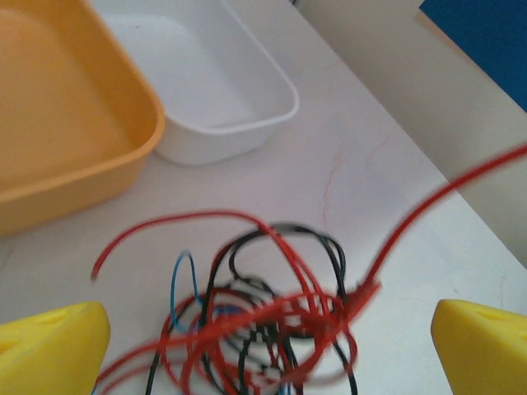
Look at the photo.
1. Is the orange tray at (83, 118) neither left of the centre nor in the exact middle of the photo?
No
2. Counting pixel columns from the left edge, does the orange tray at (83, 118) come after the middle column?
No
